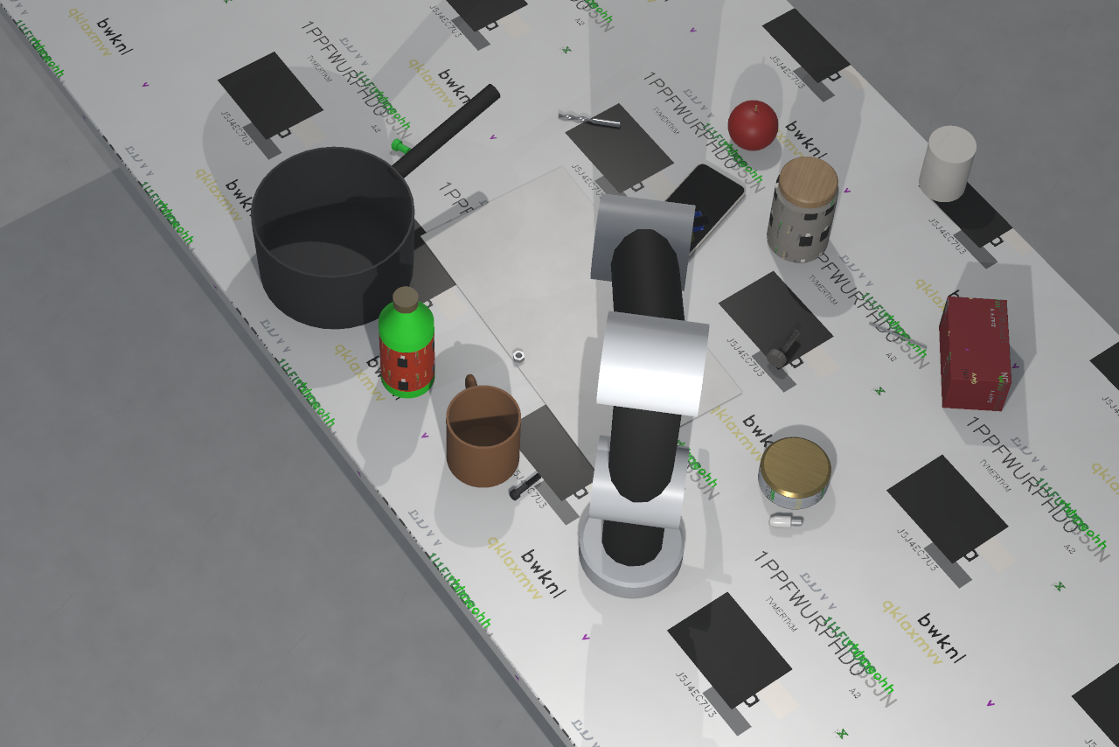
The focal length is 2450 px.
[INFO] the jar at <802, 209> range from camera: 3.03 meters
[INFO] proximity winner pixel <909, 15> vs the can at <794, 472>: The can at <794, 472>
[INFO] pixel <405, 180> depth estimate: 3.03 meters
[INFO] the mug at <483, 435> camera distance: 2.96 meters
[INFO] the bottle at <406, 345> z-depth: 2.89 meters
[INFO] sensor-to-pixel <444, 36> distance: 3.31 meters
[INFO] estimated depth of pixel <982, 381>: 2.96 meters
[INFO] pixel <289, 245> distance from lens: 3.10 meters
